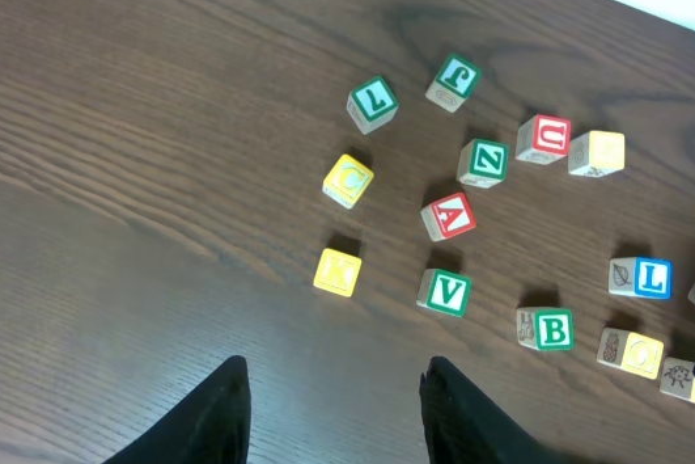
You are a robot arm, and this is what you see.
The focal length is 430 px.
Input: How far must I translate sideways so my jaws align with the block at x=453, y=85? Round it. Use a full sentence.
Output: The lateral offset of the block at x=453, y=85 from the gripper fingertips is 10 centimeters to the right.
Input: Left or right of the gripper: the green-edged cube at x=444, y=287? Use a full sentence.
Output: In the photo, the green-edged cube at x=444, y=287 is found to the right of the gripper.
Input: Between the red-faced cube at x=448, y=215 and the wooden cube at x=631, y=350, which sits closer to the tool tip? Use a full sentence.
Output: Comparing distances from the fingertips to the red-faced cube at x=448, y=215 and to the wooden cube at x=631, y=350, the shorter one belongs to the red-faced cube.
